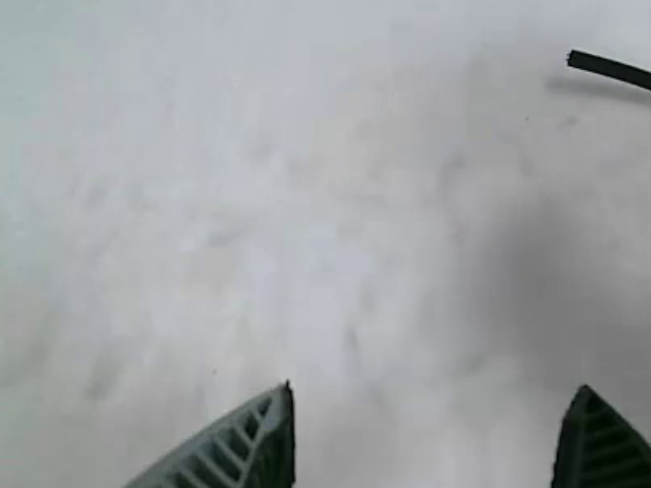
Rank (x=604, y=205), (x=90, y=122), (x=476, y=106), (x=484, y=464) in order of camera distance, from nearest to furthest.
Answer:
1. (x=484, y=464)
2. (x=604, y=205)
3. (x=476, y=106)
4. (x=90, y=122)

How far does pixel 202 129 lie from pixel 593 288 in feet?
0.431

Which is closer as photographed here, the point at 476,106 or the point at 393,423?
the point at 393,423

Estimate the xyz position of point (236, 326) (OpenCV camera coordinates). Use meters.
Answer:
(-0.025, 0.023, 0.206)

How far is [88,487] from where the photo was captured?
19.1 centimetres

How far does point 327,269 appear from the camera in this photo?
20.9 cm

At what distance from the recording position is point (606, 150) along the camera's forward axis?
209 millimetres

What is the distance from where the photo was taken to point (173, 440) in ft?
0.633

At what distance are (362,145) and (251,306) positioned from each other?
6.1cm

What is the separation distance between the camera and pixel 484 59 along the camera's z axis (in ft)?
0.768

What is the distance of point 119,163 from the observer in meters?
0.243

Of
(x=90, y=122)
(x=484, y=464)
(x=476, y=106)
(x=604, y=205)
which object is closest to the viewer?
(x=484, y=464)

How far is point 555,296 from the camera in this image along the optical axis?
19.1 cm

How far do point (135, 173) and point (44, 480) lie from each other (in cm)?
9.8

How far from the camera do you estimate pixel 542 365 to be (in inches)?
7.21

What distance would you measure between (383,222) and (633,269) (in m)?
0.068

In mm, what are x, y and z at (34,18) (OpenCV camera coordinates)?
(-111, -86, 286)

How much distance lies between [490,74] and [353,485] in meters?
0.132

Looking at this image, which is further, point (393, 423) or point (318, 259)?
point (318, 259)

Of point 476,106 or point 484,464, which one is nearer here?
point 484,464

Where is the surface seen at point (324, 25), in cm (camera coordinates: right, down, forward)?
(0.0, -7.5, 25.5)

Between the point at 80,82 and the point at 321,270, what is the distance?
0.121 metres

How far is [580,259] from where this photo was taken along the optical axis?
195mm
